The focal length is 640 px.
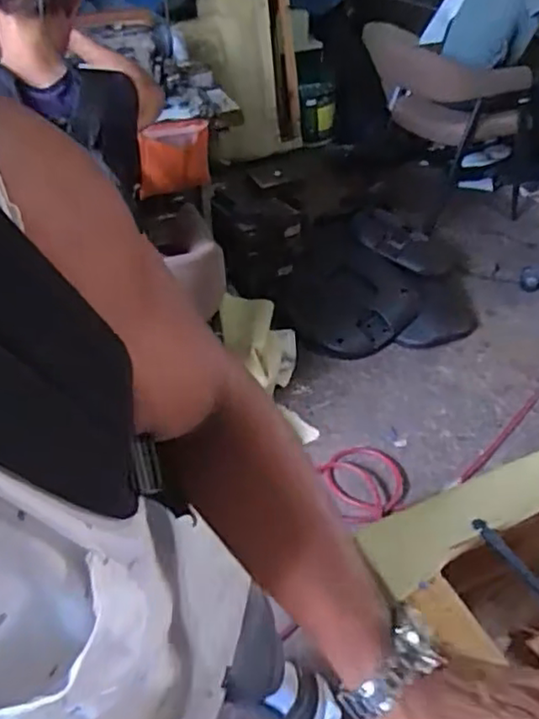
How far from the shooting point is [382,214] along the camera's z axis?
2190mm

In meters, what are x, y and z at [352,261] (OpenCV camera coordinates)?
(0.279, -0.339, 2.143)

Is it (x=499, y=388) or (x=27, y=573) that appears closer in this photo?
(x=27, y=573)

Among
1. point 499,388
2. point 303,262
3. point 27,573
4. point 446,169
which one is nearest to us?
point 27,573

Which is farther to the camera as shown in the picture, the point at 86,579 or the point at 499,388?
the point at 499,388

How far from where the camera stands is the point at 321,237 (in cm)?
215.3

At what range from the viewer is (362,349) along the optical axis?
2019 mm

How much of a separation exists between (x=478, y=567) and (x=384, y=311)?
1261mm

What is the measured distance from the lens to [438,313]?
81.70 inches

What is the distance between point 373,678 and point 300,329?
169.5 centimetres

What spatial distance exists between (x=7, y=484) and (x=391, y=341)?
188.3 centimetres

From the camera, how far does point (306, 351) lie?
6.529 feet

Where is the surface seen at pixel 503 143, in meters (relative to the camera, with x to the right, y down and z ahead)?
(0.987, -0.922, 2.665)

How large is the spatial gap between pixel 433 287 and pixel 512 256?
19.58 inches

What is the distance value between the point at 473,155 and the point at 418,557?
7.802 ft

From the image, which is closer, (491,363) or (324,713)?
(324,713)

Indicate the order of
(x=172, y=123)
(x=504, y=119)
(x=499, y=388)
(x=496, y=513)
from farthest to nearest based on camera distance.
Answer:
(x=504, y=119), (x=499, y=388), (x=172, y=123), (x=496, y=513)

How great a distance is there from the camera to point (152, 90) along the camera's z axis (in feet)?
4.17

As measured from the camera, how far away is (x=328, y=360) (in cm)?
196.4

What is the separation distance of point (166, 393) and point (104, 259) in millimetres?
95

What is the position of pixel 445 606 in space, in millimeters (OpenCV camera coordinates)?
(182, 253, 702)

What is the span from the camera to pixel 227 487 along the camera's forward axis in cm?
40.7

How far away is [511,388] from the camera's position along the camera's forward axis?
1.90 m
